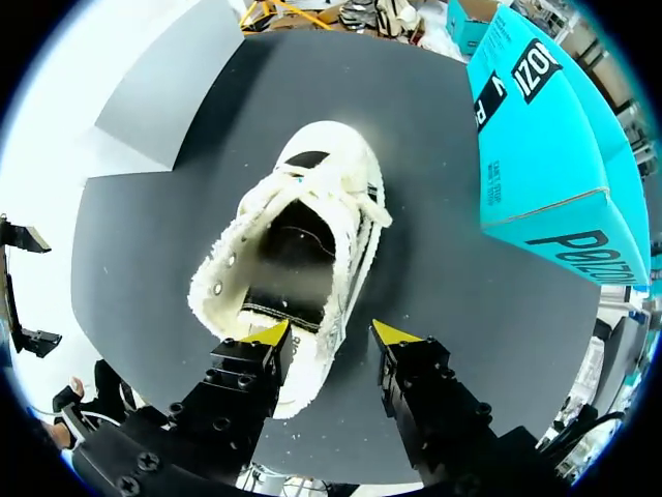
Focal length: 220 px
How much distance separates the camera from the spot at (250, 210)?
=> Around 119 millimeters
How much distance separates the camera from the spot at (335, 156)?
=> Around 137 millimeters
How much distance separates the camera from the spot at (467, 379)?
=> Around 177 millimeters
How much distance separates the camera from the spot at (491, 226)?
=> Around 170 millimeters
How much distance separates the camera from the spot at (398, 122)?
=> Around 208 millimeters
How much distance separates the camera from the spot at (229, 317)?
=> Around 120 millimeters
